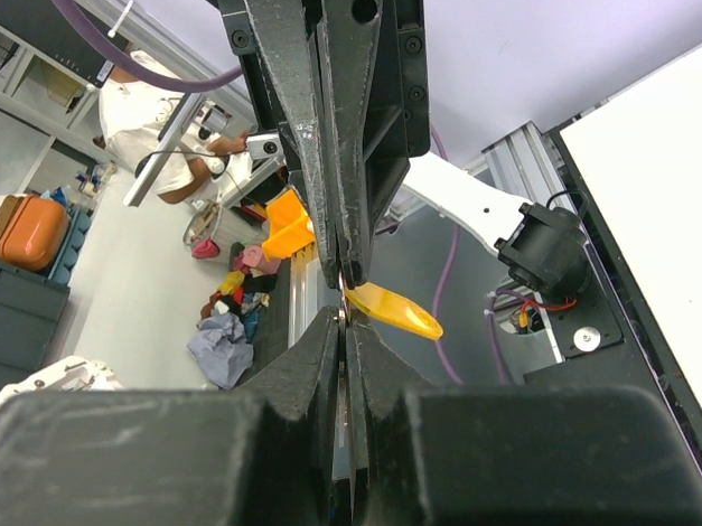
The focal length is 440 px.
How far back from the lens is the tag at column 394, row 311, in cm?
14.2 cm

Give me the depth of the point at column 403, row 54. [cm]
16.4 cm

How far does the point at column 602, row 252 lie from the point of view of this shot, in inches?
22.2 in

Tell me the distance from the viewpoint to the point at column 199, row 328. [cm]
246.8 cm

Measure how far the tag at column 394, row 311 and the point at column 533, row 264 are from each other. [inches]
14.4 in

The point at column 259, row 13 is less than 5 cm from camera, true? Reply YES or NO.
NO

